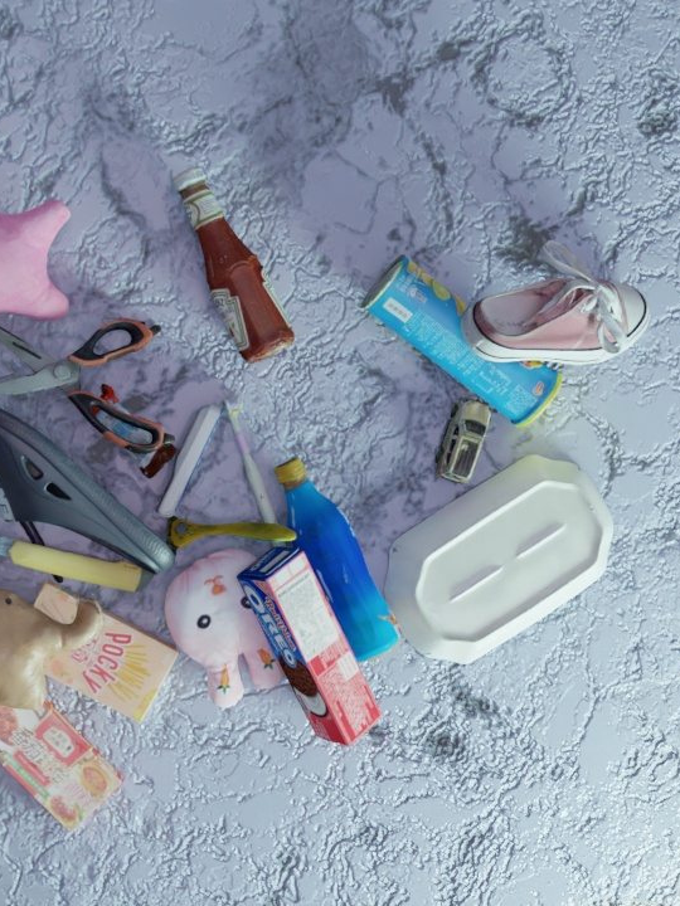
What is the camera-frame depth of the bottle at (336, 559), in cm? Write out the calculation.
Opposite edges: (284, 461), (387, 651)
Actual size parallel to the image plane: about 22.2 cm
Size in the image = sqrt((387 - 284)^2 + (651 - 461)^2) = 216 px
Focal length: about 1160 px
Distance = focal length * actual size / size in the image = 1160 * 22.2 / 216 = 119.2 cm
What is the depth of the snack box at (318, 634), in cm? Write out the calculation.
Opposite edges: (265, 553), (357, 739)
Actual size parallel to the image plane: about 21.1 cm
Size in the image = sqrt((357 - 265)^2 + (739 - 553)^2) = 208 px
Distance = focal length * actual size / size in the image = 1160 * 21.1 / 208 = 117.7 cm
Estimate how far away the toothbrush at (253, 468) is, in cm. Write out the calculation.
Opposite edges: (229, 398), (270, 524)
Actual size parallel to the image plane: about 13.8 cm
Size in the image = sqrt((270 - 229)^2 + (524 - 398)^2) = 133 px
Distance = focal length * actual size / size in the image = 1160 * 13.8 / 133 = 120.4 cm
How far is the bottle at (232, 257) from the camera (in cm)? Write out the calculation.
Opposite edges: (186, 170), (272, 355)
Actual size parallel to the image plane: about 20.9 cm
Size in the image = sqrt((272 - 186)^2 + (355 - 170)^2) = 204 px
Distance = focal length * actual size / size in the image = 1160 * 20.9 / 204 = 118.8 cm
